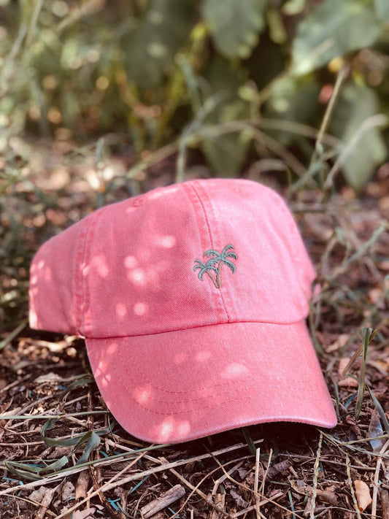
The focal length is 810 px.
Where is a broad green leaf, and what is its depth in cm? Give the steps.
Pixel: (349, 129)
Opposite edges: (352, 83), (360, 188)
Size in the image = √((360 - 352)² + (188 - 83)²) = 105 px
Real size ≈ 12.3 cm
Distance from the camera = focal length · real size / size in the image = 810 · 12.3 / 105 = 94.9 cm
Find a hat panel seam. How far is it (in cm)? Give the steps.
Pixel: (195, 327)
Opposite edges: (85, 338), (306, 316)
Size in the image = √((306 - 85)² + (338 - 316)²) = 222 px
Real size ≈ 14.9 cm
Distance from the camera = focal length · real size / size in the image = 810 · 14.9 / 222 = 54.4 cm
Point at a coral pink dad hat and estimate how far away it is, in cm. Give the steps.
Pixel: (187, 309)
Opposite edges: (56, 236), (332, 405)
Size in the image = √((332 - 56)² + (405 - 236)²) = 324 px
Real size ≈ 22.1 cm
Distance from the camera = focal length · real size / size in the image = 810 · 22.1 / 324 = 55.2 cm
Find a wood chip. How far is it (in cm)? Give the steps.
Pixel: (362, 494)
Opposite edges: (360, 479), (363, 511)
Size in the image = √((363 - 360)² + (511 - 479)²) = 32 px
Real size ≈ 2.0 cm
Distance from the camera = focal length · real size / size in the image = 810 · 2.0 / 32 = 50.6 cm
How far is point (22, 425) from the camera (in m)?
0.56
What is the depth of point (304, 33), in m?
0.83
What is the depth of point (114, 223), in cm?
58.0
